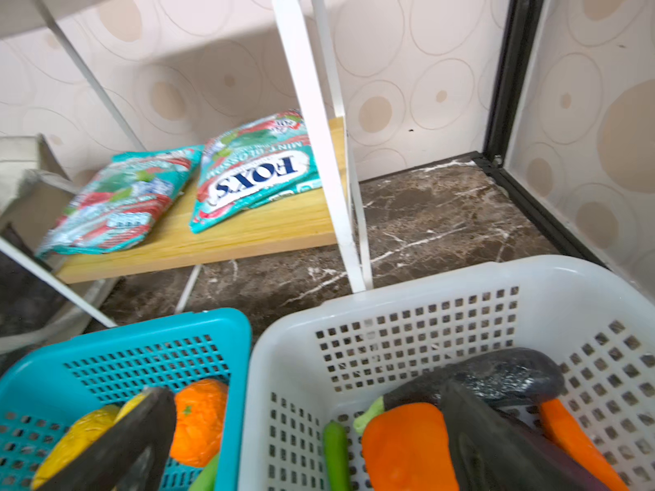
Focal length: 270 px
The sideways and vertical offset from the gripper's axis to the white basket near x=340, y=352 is 0.03 m to the right and 0.10 m down.
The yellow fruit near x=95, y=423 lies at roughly 0.27 m from the camera.
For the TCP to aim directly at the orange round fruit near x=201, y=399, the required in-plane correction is 0.10 m to the left and 0.15 m down.
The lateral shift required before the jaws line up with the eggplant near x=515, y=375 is 0.16 m to the right.
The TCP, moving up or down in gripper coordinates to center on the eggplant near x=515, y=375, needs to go 0.09 m down.
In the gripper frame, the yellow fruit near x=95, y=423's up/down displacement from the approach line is 0.19 m down.
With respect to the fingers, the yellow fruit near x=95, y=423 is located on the left.
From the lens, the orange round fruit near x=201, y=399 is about 0.25 m away.
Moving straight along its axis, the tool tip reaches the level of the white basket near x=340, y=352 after 0.12 m.
